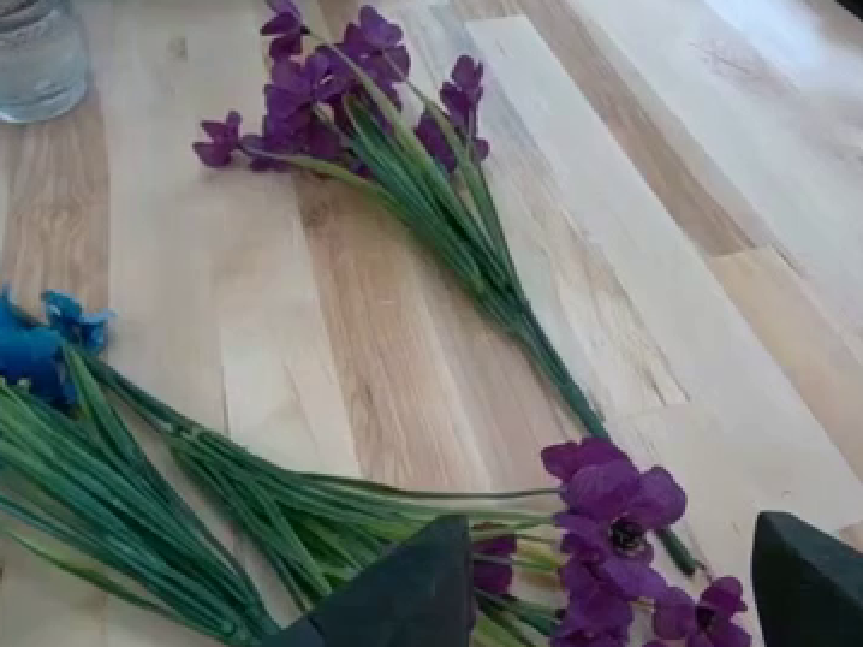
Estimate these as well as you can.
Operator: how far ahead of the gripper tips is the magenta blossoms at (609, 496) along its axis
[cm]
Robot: Around 8.0 centimeters
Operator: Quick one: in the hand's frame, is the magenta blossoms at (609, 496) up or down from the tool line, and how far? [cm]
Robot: 3.0 centimeters down
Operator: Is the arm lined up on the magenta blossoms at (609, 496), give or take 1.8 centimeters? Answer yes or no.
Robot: No
